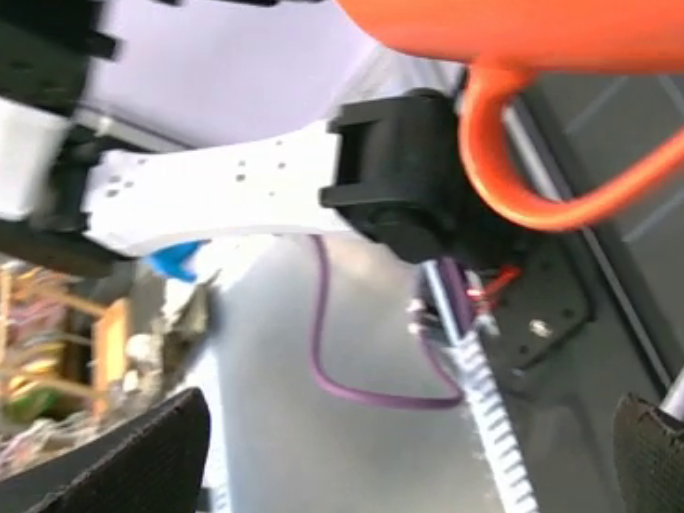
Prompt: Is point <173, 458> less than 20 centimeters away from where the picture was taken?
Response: yes

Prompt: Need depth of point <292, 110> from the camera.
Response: 79.0 centimeters

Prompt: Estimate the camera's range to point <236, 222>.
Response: 47.1 centimeters

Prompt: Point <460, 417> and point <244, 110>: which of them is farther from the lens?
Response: point <244, 110>

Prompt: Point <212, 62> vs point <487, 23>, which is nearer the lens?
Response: point <487, 23>

